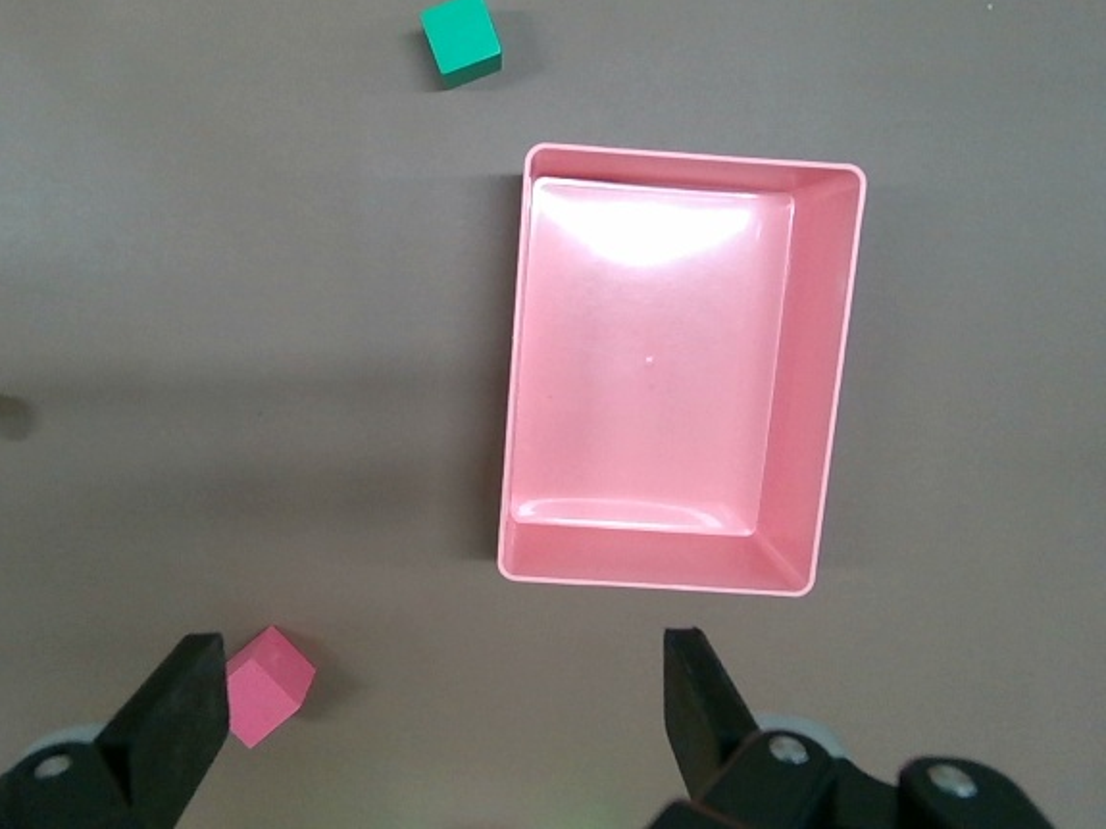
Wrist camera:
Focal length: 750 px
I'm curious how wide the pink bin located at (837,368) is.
The pink bin located at (837,368): about 0.258 metres.
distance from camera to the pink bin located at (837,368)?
Approximately 0.545 metres.
